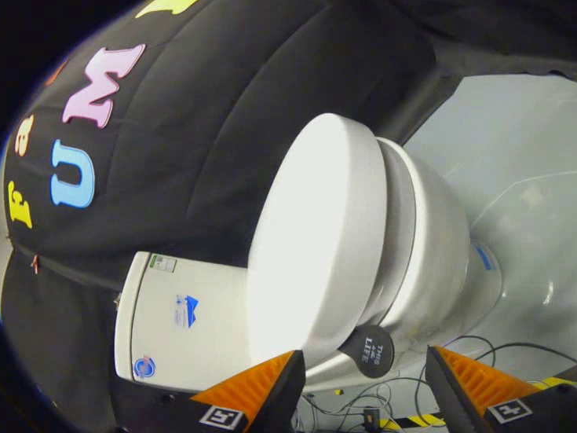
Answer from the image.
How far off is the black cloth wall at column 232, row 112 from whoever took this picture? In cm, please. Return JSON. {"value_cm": 74.8}
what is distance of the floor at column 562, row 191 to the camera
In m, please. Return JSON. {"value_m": 0.282}
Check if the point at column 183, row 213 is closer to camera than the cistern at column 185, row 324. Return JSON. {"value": false}
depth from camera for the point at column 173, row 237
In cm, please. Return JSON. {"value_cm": 102.2}
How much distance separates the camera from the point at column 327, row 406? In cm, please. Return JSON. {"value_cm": 73.3}
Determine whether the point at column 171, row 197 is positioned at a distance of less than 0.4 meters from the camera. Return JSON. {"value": false}
